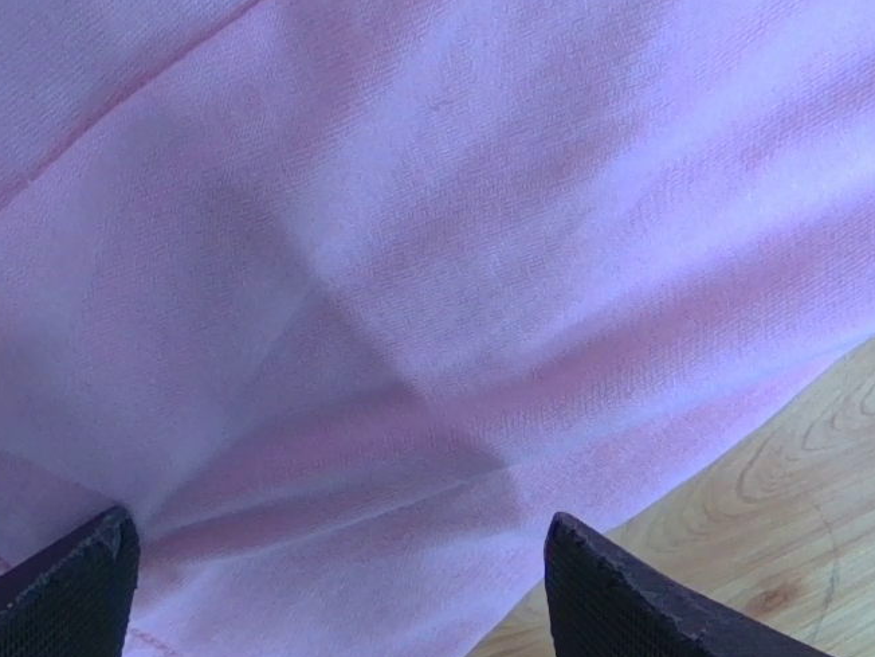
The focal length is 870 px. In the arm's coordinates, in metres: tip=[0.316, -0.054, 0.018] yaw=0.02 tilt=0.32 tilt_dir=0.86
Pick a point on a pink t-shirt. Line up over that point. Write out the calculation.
Pink t-shirt: pixel (325, 243)
Where the gripper would land: (329, 513)
Offset right in the image ≈ 0.000 m
Offset up in the image ≈ 0.050 m
Image right, in the arm's axes = (cos(yaw), sin(yaw)) = (cos(0.02), sin(0.02)) = (1.000, 0.020)
Image up, in the arm's axes = (-sin(yaw), cos(yaw)) = (-0.020, 1.000)
Move = offset right * image right + offset up * image up = 0.000 * (1.000, 0.020) + 0.050 * (-0.020, 1.000) = (-0.001, 0.050) m
Goal = tip + move = (0.316, -0.054) + (-0.001, 0.050) = (0.315, -0.004) m
Distance to move = sqrt((-0.001)^2 + 0.050^2) = 0.050 m
Lined up already (within 0.02 m)? 0.050 >= 0.02, so no
